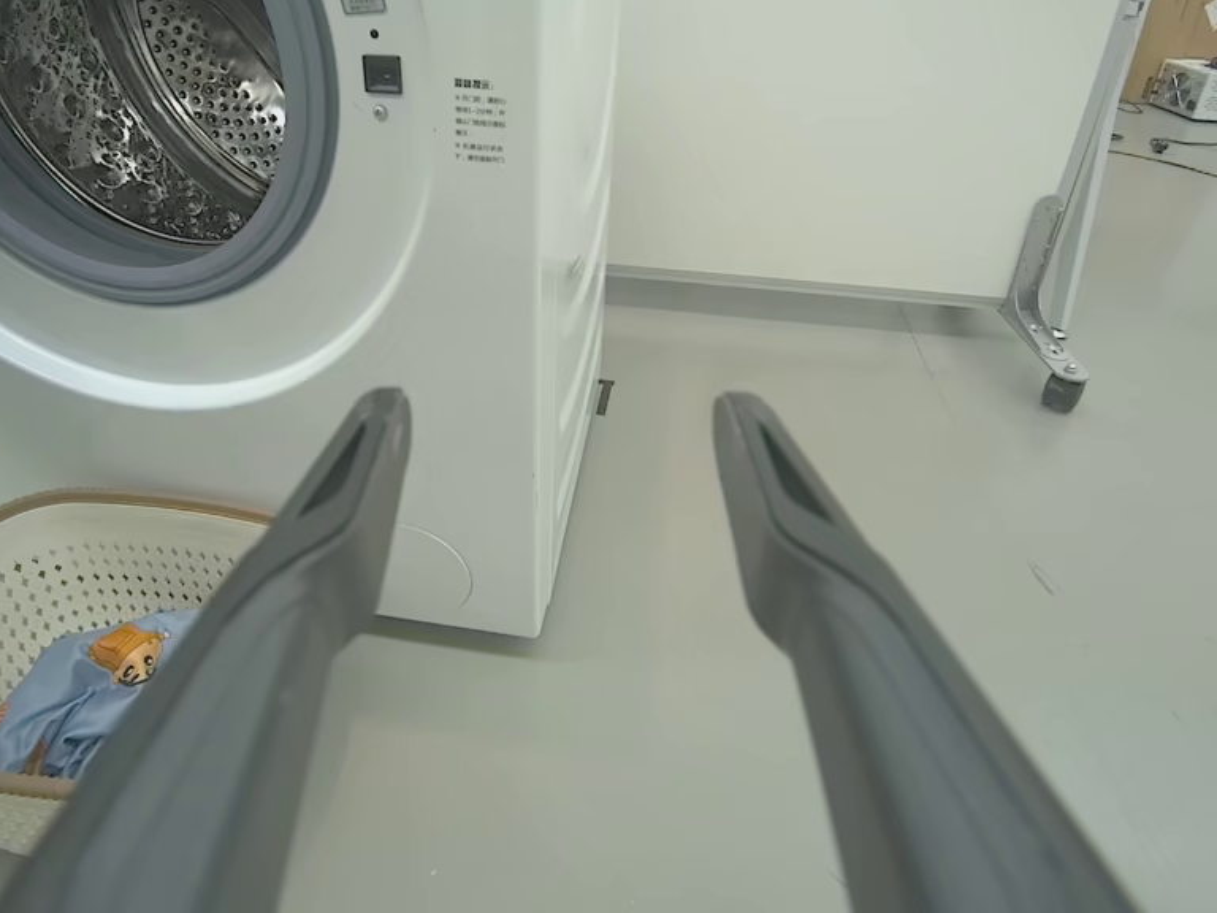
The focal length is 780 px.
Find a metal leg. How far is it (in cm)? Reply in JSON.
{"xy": [1021, 313], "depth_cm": 104.4}
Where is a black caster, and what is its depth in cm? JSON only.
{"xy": [1064, 392], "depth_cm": 94.2}
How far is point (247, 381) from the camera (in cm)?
55.2
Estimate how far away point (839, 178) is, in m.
1.009
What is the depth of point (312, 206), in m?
0.485
